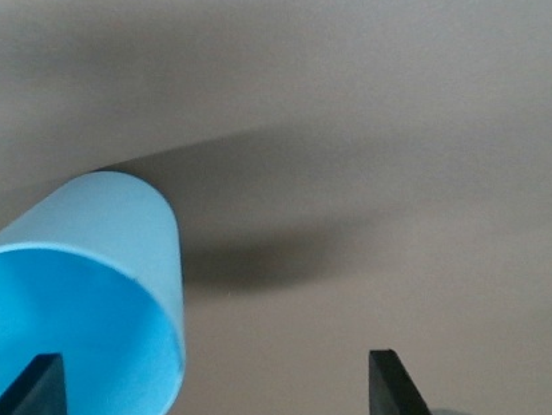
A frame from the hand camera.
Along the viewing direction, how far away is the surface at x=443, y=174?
22.3 cm
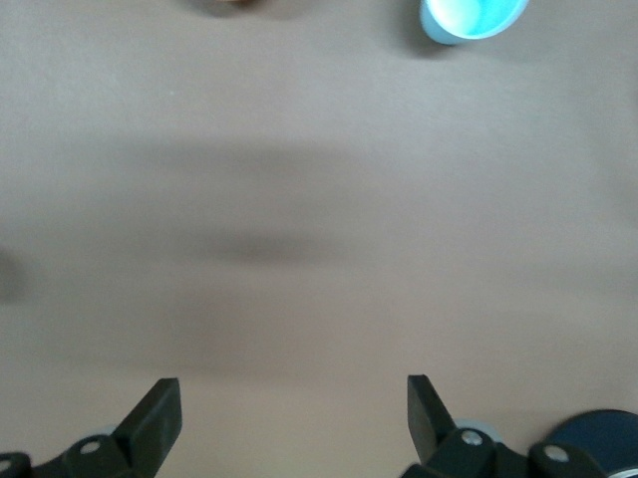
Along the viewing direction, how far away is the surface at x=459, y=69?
37.6 cm
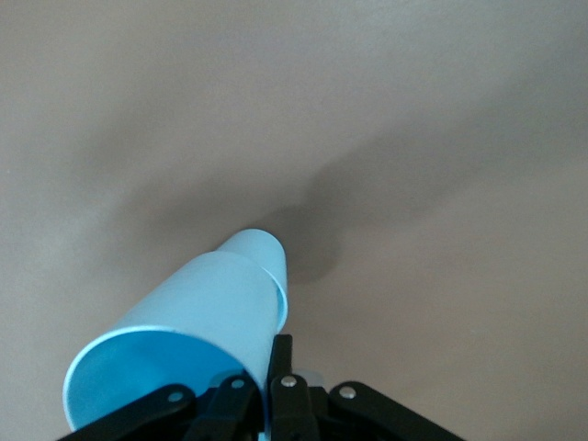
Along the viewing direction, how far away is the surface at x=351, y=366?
36.3 cm
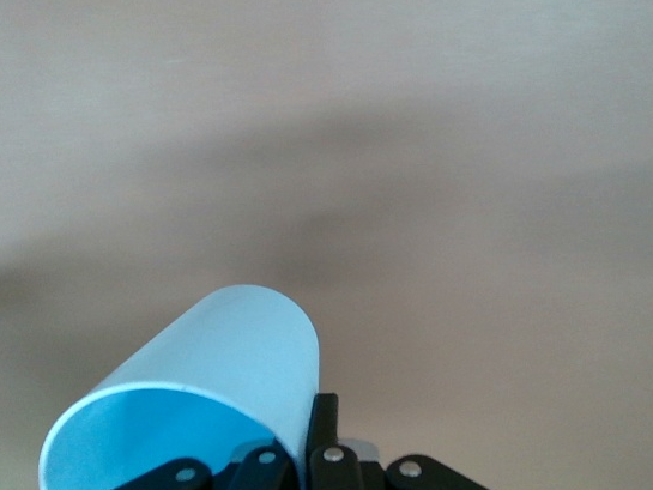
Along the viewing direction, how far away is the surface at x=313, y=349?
17.7 cm
